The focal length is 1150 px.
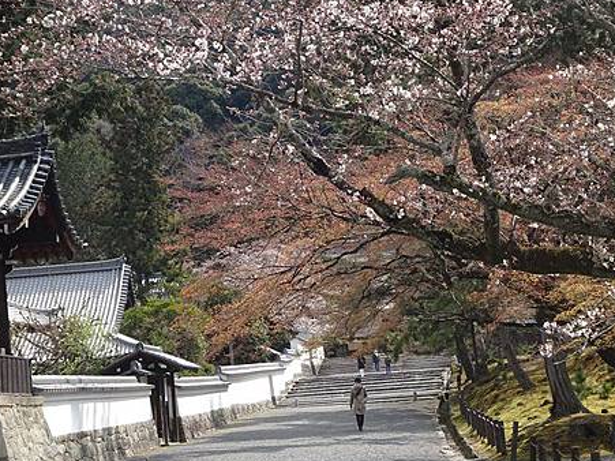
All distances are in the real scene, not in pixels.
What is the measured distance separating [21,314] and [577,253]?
25.1 metres

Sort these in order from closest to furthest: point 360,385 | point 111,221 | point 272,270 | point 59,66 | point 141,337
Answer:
point 59,66 → point 272,270 → point 360,385 → point 141,337 → point 111,221

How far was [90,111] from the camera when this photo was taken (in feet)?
76.3

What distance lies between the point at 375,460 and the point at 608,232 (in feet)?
38.9

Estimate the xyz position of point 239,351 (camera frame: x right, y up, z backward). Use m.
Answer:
(-3.29, -5.82, -55.28)

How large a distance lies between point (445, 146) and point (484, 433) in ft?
44.8

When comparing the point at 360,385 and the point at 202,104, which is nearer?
the point at 360,385

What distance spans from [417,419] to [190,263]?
483 inches

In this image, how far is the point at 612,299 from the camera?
1149cm

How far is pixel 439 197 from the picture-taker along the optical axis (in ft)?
50.3

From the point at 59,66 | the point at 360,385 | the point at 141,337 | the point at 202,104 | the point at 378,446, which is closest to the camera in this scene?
the point at 59,66

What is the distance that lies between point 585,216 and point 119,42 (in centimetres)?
481

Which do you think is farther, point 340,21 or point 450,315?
point 450,315

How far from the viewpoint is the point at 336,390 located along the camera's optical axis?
177ft

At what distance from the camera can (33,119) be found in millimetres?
22862

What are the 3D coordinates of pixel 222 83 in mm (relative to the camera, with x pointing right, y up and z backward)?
(-765, 1327, -10371)

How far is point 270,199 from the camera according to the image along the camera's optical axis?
17.2m

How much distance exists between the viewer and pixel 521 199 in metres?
9.93

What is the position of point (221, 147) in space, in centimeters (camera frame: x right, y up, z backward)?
(-163, 156, -2170)

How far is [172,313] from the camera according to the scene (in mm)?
36907

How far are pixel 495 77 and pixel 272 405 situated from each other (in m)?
43.4

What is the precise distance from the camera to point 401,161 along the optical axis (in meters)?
17.8

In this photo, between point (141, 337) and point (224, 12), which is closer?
point (224, 12)
